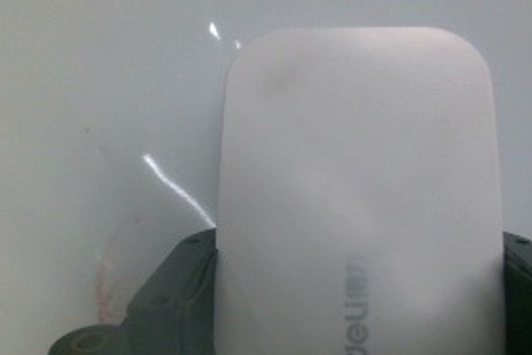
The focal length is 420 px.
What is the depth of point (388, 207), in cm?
8.6
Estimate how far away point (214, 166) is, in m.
0.12
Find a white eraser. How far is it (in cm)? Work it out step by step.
Position in the image: (361, 300)
Endpoints: (218, 245), (502, 245)
Span in the image = 502 - 218 = 284 px
Actual span ~ 5.9 cm
Depth = focal length * actual span / span in the image = 420 * 5.9 / 284 = 8.7 cm
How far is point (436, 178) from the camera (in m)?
0.09
